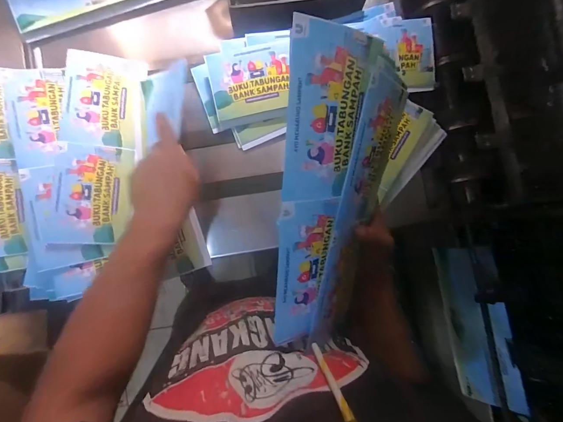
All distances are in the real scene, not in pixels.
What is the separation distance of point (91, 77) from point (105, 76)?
21 mm

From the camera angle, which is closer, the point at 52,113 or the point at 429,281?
the point at 52,113

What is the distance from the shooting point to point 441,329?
0.67 metres

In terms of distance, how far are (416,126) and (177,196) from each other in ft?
1.30

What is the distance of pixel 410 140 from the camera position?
0.51 metres

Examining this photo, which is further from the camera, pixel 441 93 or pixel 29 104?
pixel 441 93

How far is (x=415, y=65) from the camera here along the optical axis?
0.51 m

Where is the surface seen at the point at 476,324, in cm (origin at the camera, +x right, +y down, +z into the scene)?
(38.6, 22.5, 59.2)

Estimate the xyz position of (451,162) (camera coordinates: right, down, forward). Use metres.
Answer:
(0.321, -0.092, 0.569)

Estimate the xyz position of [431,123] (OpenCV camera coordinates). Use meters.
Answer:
(0.254, -0.147, 0.513)

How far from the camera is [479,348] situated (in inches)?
23.54

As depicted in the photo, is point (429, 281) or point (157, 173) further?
point (429, 281)

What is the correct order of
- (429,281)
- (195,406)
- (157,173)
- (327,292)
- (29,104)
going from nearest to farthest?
(195,406) → (327,292) → (157,173) → (29,104) → (429,281)

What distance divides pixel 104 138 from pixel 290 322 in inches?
16.03

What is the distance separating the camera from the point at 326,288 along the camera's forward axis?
33.0cm

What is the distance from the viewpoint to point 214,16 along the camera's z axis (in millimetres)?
535

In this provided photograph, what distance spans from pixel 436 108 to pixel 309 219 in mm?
440

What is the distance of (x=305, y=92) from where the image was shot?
10.31 inches

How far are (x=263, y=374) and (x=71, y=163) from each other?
1.370 feet

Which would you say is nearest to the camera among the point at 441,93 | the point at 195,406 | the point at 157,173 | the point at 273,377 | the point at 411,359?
the point at 195,406

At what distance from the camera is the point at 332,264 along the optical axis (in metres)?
0.32

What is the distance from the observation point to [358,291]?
0.41 metres

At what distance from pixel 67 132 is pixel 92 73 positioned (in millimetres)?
105
